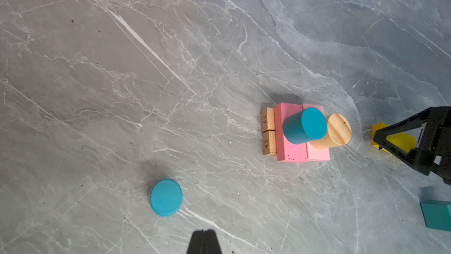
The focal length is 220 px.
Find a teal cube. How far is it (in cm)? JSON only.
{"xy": [443, 214], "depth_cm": 28.0}
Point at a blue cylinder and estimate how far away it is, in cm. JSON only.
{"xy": [304, 127], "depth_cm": 20.9}
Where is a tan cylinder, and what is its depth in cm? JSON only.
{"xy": [337, 136], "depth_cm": 21.8}
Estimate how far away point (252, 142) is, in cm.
25.8
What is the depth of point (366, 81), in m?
0.334
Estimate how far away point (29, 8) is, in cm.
22.7
